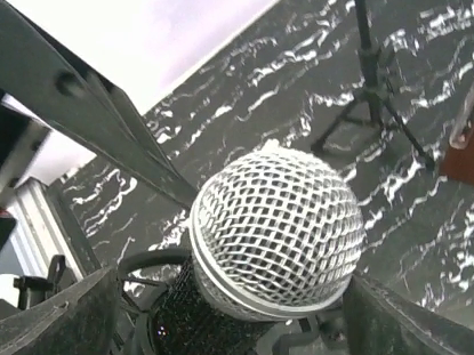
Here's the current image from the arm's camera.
Tell me whether the black tripod stand seen at [376, 61] is left or right of the microphone seen at [276, 232] in the image. -> Right
Which is it for the black tripod stand seen at [376, 61] to reach the microphone seen at [276, 232]: farther from the camera, or closer to it? -> Closer
in the photo, does the microphone seen at [276, 232] have to go down or up to get to the black tripod stand seen at [376, 61]? -> Up
